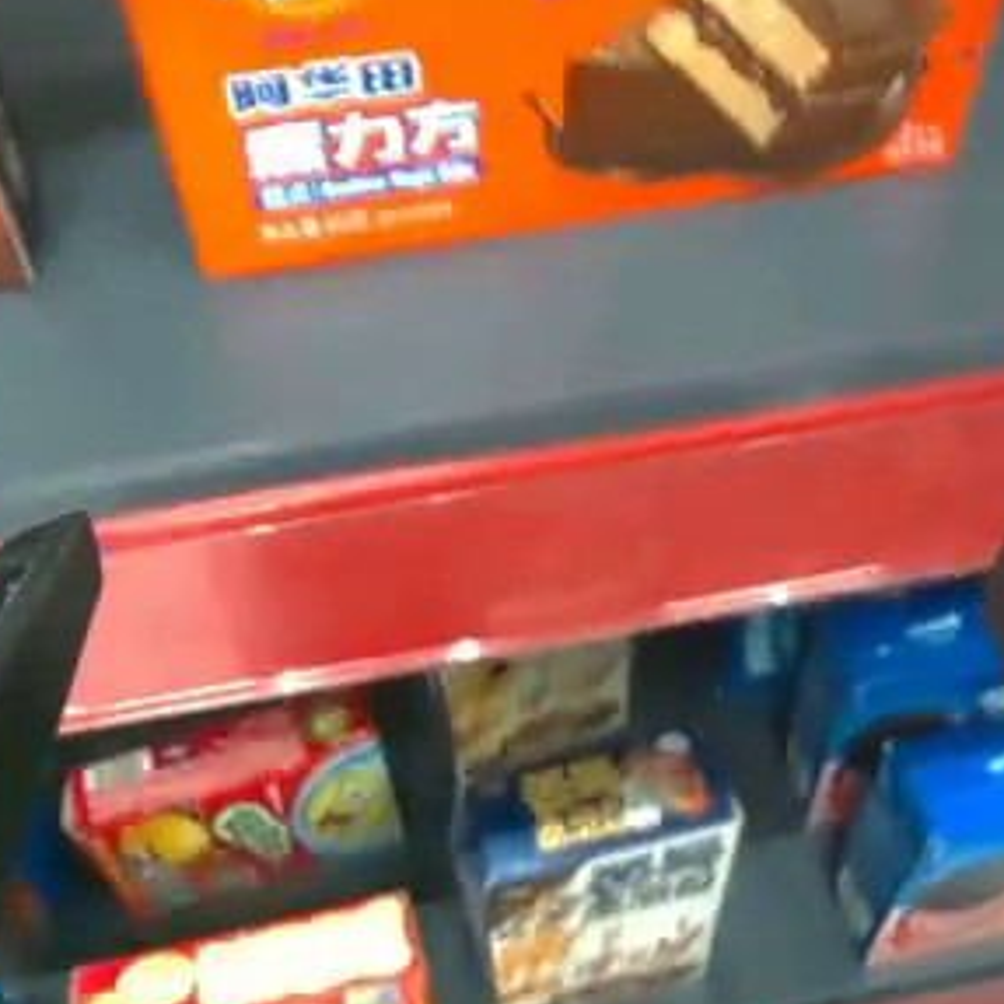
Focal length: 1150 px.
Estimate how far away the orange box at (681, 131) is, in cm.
23.3
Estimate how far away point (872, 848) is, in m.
0.508
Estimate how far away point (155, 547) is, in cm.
20.5
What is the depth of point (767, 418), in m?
0.211
